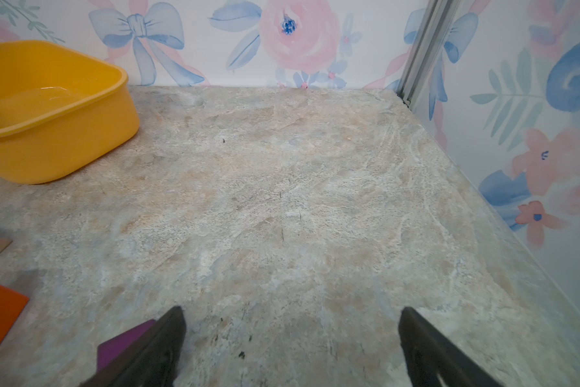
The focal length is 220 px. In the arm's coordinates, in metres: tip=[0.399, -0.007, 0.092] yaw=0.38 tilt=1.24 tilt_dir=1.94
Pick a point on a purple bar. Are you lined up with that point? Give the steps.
Purple bar: at (108, 350)
Where the gripper would land, going straight down: (291, 360)
Offset right in the image ≈ -0.118 m
Offset up in the image ≈ 0.000 m
Image right, in the arm's axes = (cos(yaw), sin(yaw)) = (cos(0.38), sin(0.38)) = (0.929, 0.371)
Image up, in the arm's axes = (-sin(yaw), cos(yaw)) = (-0.371, 0.929)
Move = offset right * image right + offset up * image up = -0.118 * (0.929, 0.371) + 0.000 * (-0.371, 0.929) = (-0.110, -0.044) m
New position = tip + move = (0.399, -0.007) + (-0.110, -0.044) = (0.289, -0.051) m
Length of the move = sqrt((-0.110)^2 + (-0.044)^2) = 0.118 m
Lined up (within 0.02 m)? 0.118 >= 0.02, so no
